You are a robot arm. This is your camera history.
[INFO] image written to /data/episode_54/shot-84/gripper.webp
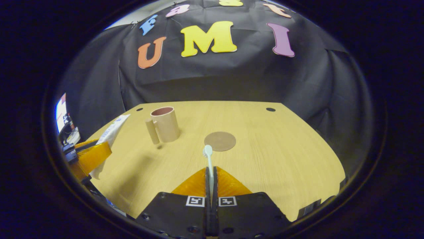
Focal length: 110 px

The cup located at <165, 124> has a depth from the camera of 11 in.
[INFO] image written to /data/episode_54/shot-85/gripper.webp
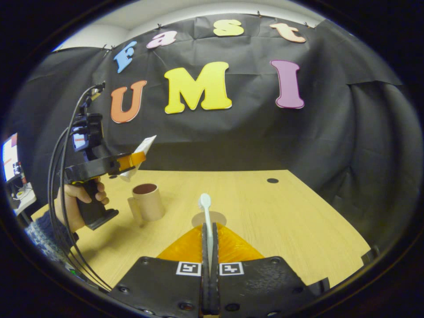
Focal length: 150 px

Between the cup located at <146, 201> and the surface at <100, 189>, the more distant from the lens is the cup located at <146, 201>.
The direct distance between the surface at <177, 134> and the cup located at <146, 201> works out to 20 in.
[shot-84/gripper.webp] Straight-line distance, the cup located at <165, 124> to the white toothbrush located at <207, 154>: 7 in.
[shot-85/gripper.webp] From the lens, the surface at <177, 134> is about 29 in away.
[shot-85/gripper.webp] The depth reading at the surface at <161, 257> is 3 in.
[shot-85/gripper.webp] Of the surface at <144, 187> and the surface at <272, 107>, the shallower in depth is the surface at <144, 187>.
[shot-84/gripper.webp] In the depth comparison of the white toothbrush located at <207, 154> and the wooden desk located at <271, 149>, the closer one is the white toothbrush.
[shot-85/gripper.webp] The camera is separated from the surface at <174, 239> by 10 in.
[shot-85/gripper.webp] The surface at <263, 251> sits 8 in from the camera.
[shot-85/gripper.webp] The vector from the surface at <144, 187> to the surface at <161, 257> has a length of 13 in.
